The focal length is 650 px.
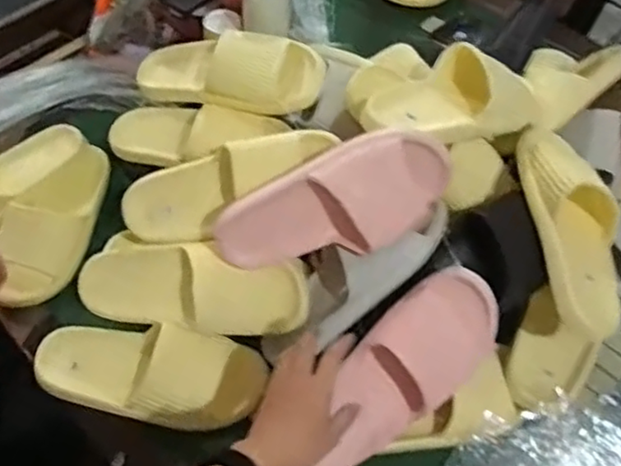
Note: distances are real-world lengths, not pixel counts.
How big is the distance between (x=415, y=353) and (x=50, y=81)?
651 millimetres

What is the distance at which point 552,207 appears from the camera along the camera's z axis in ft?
2.30

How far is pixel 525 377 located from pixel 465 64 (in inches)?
13.92

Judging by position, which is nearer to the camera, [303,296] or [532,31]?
[303,296]

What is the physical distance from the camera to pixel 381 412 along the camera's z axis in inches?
26.53

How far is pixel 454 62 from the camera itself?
0.74 meters

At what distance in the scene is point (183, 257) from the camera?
0.73 m

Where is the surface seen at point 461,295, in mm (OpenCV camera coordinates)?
(154, 63, 673)

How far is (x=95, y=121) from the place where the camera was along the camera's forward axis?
35.53 inches

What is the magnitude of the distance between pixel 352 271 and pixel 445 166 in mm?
149

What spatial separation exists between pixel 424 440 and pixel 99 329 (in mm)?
388

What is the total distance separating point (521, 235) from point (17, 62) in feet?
2.45

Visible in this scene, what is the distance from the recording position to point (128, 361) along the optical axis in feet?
2.40

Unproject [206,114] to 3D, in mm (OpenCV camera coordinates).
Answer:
(-126, -145, 779)

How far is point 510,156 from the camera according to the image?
776 millimetres

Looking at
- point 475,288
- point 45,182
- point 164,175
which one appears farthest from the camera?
point 45,182

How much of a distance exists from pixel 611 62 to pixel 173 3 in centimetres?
64.8

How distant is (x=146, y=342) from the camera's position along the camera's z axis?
0.73m

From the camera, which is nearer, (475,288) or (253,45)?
(475,288)

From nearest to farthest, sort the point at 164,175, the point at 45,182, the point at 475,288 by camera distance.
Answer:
the point at 475,288 < the point at 164,175 < the point at 45,182

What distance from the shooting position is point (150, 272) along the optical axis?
29.09 inches

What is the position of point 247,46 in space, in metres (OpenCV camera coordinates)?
(-0.076, -0.226, 0.776)
